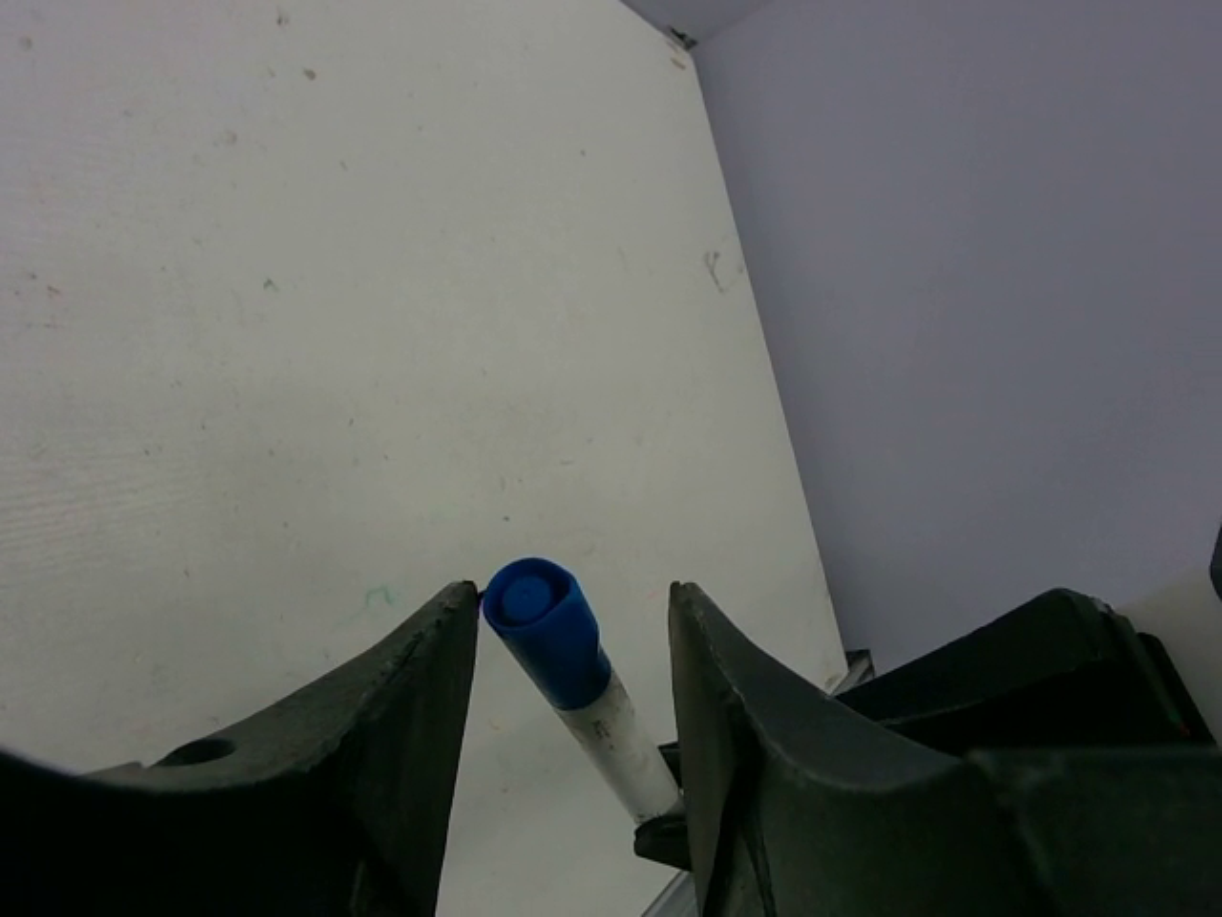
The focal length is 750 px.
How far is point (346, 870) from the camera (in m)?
0.06
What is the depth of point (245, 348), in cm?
31.4
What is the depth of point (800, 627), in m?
0.72
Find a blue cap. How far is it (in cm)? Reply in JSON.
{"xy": [537, 610], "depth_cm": 12.8}
